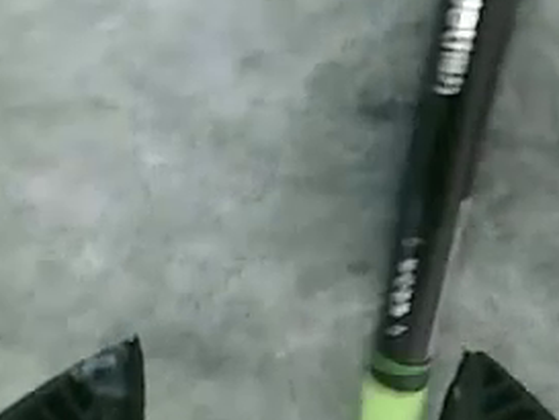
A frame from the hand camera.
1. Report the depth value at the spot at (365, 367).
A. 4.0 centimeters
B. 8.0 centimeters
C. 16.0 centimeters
C. 16.0 centimeters
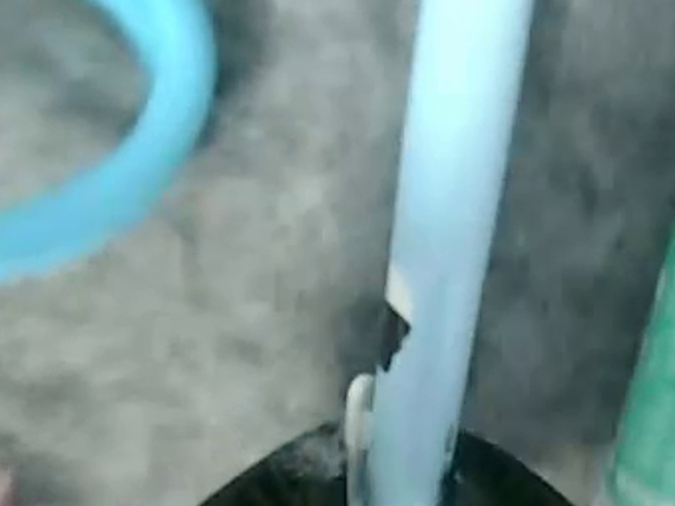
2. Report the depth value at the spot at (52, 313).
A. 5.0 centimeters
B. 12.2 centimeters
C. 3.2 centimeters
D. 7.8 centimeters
B. 12.2 centimeters
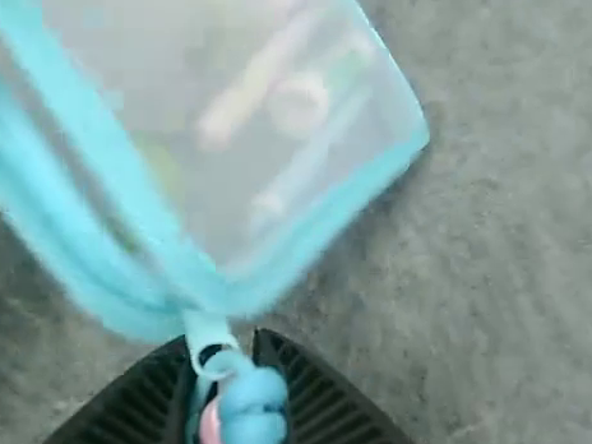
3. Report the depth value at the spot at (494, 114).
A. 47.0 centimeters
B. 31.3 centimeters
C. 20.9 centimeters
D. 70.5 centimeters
B. 31.3 centimeters
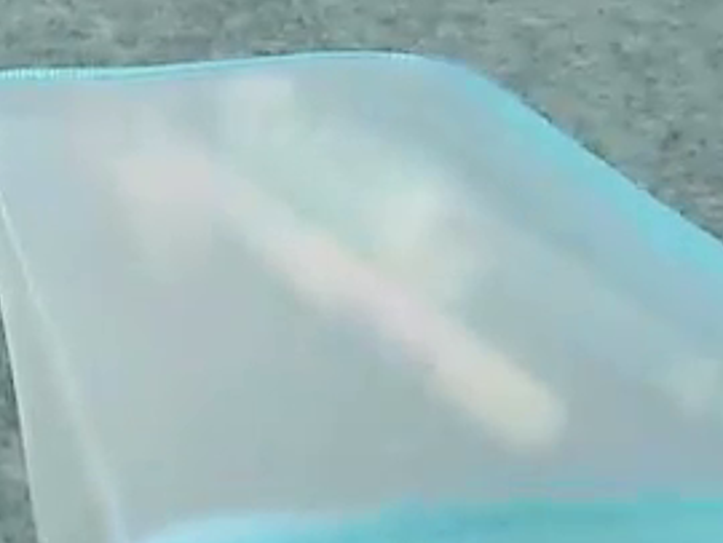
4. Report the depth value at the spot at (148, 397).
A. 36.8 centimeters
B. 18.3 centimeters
B. 18.3 centimeters
